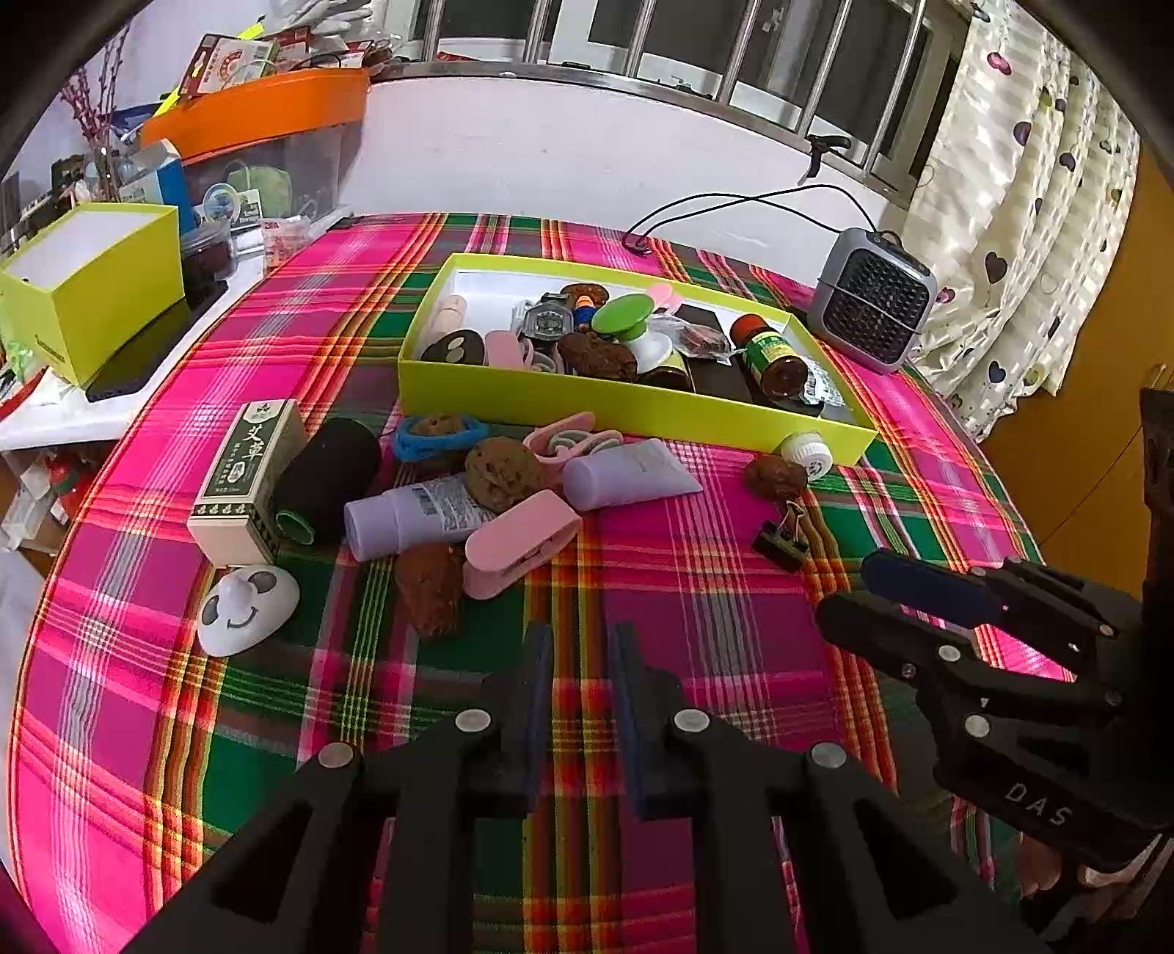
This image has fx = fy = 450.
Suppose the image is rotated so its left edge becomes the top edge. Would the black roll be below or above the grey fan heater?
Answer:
Above
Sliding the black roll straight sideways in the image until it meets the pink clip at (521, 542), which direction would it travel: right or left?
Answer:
Right
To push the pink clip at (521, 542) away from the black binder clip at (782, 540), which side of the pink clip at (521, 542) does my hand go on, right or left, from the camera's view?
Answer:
Right
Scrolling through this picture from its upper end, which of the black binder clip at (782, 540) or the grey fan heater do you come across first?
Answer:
The grey fan heater
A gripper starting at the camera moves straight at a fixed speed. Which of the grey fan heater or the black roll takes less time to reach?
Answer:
The black roll
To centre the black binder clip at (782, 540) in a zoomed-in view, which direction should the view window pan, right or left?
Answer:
Right
